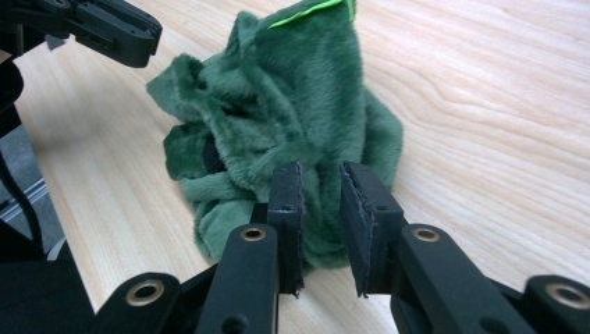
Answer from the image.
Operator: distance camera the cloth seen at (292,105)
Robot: approximately 0.148 m
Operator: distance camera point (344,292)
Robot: approximately 0.149 m
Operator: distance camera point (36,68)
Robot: approximately 0.366 m
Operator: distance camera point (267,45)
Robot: approximately 0.150 m
